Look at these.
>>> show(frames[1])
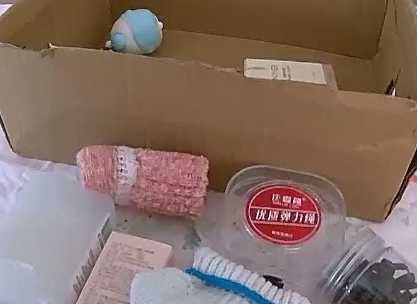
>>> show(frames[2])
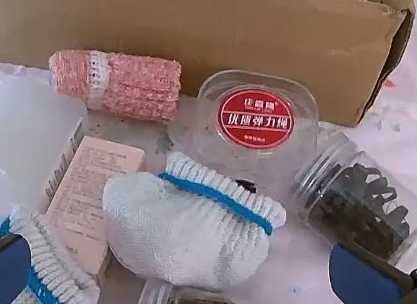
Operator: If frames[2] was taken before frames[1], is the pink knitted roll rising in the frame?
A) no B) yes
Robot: A
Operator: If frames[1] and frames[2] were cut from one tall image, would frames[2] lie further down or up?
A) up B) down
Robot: B
